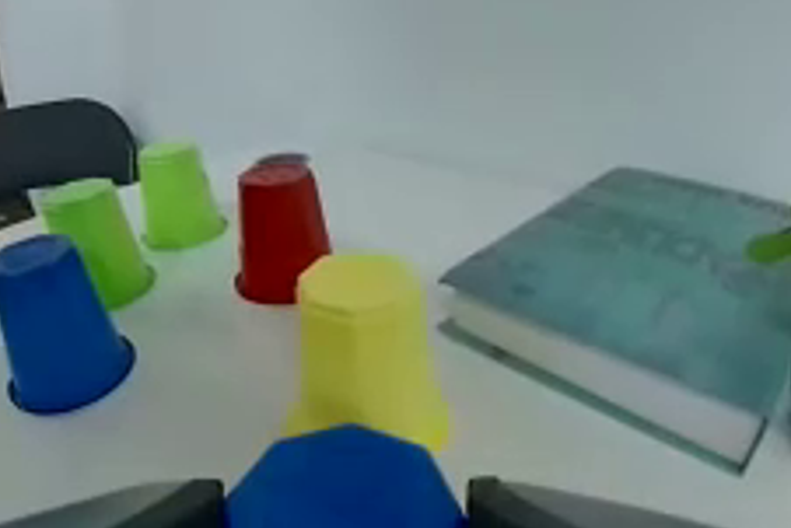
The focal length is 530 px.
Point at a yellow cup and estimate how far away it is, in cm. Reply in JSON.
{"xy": [365, 337], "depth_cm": 18.9}
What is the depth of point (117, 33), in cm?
105.5
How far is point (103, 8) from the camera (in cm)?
107.8
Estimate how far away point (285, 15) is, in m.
0.66
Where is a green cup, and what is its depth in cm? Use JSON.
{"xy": [85, 211], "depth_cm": 31.9}
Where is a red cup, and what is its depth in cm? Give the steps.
Location: (278, 201)
Endpoints: (241, 229), (328, 232)
Span in pixels = √((328 − 241)² + (232 − 229)²) = 87 px
Real span ≈ 5.4 cm
Depth = focal length × real span ÷ span in pixels = 530 × 5.4 ÷ 87 = 32.9 cm
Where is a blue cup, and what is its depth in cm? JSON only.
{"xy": [68, 354], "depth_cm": 24.6}
